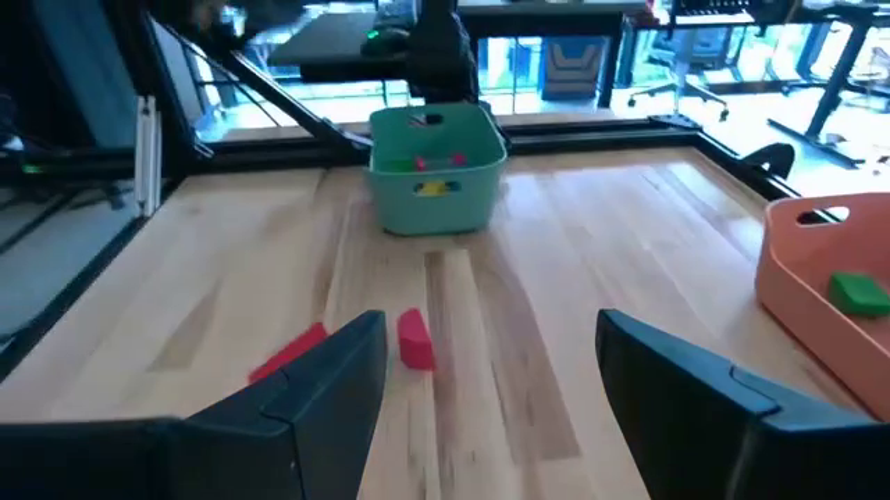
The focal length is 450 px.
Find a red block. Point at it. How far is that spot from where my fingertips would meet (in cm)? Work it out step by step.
Where the fingertips would meet: at (497, 328), depth ≈ 10.9 cm
Red block: at (415, 342), depth ≈ 31.9 cm
Ahead = object depth - fingertip depth = 31.9 - 10.9 = 21.0 cm
Right of the fingertips ≈ -3.8 cm
Down from the fingertips ≈ 4.5 cm
Straight-line distance = sqrt(ahead^2 + right^2 + down^2) = sqrt(21.0^2 + (-3.8)^2 + 4.5^2) = 21.8 cm
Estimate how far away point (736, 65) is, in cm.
324.8
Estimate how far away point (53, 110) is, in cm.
208.9
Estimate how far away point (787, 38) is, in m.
3.214
